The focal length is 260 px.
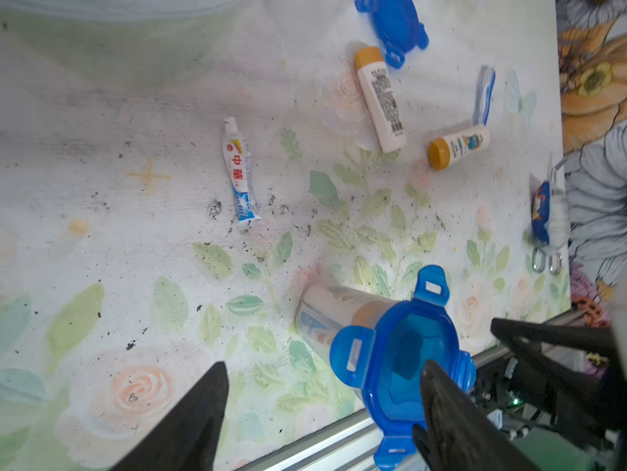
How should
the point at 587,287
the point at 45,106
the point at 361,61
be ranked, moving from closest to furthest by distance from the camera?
the point at 45,106
the point at 361,61
the point at 587,287

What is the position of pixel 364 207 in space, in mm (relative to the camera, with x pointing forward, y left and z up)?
(336, -66, 35)

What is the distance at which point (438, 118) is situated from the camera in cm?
39.5

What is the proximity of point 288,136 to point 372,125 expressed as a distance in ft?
0.40

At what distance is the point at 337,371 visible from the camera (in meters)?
0.18

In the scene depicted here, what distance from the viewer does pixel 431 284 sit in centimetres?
19.5

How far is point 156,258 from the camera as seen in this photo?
0.24 m

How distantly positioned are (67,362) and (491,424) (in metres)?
0.29

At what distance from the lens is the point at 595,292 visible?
57.9cm

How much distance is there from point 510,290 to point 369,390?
45.2 centimetres

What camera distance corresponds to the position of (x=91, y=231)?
224mm

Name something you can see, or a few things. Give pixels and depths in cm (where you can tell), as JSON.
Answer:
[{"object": "orange-capped bottle", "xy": [381, 100], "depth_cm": 31.8}, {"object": "white-blue tube", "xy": [240, 171], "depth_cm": 25.6}, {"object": "packed cup", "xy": [339, 310]}]

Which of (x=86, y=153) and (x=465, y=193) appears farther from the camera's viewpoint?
(x=465, y=193)

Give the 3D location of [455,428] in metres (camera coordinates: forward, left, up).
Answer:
(0.071, -0.039, -0.049)

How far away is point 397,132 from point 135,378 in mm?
360

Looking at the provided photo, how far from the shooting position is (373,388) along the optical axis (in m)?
0.17

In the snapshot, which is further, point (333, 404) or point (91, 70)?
point (333, 404)

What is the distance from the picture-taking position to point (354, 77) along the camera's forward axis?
33.1cm
